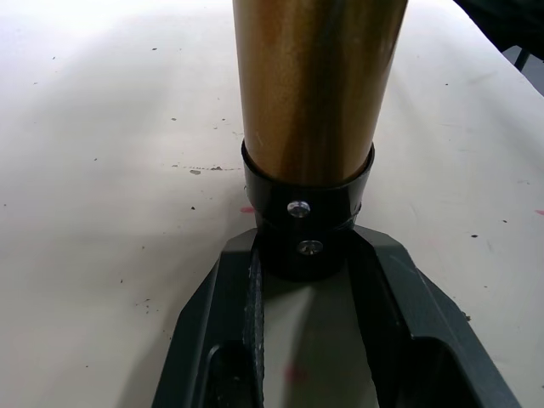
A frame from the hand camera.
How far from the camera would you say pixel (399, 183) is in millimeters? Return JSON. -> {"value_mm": 127}
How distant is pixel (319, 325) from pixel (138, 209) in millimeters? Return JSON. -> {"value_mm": 73}
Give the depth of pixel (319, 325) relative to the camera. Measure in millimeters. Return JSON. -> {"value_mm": 90}
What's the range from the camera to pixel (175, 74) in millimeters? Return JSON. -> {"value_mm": 189}
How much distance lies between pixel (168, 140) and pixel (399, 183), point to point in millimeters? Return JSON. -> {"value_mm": 97}
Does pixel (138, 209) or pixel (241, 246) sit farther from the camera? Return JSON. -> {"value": "pixel (138, 209)"}
